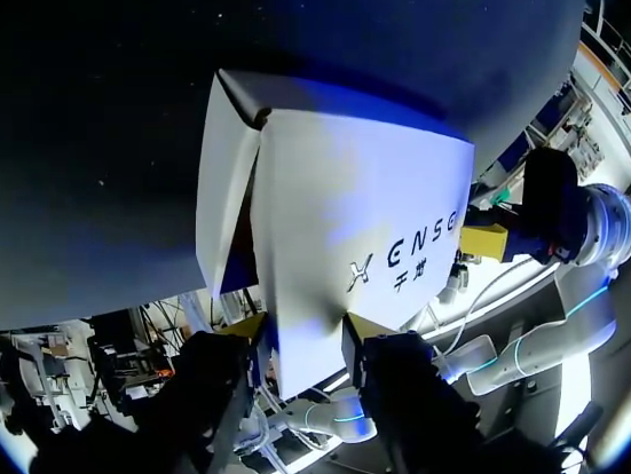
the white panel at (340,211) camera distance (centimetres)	9.1
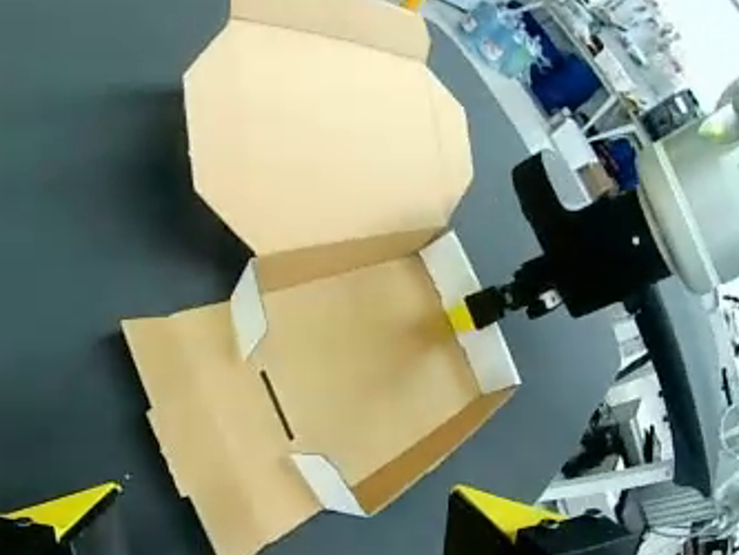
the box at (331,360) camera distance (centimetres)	30.0
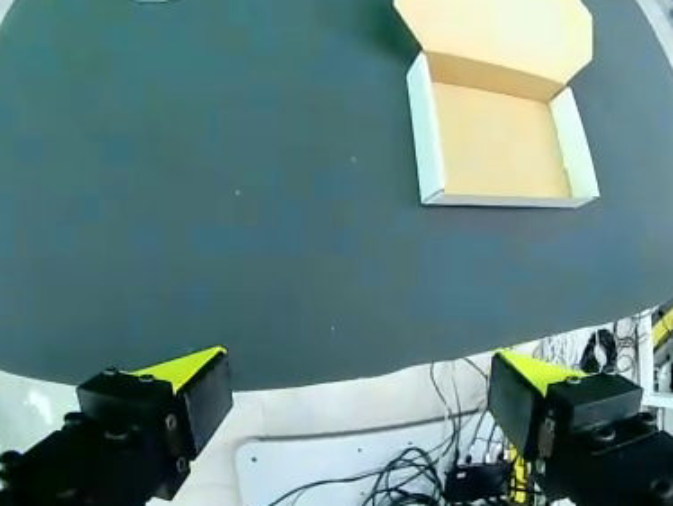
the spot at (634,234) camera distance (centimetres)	38.2
